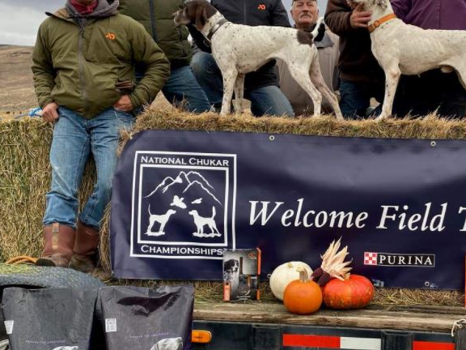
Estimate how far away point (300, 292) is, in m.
3.043
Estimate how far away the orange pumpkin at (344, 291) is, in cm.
313.9
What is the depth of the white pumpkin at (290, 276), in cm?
323.6
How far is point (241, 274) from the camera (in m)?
3.326
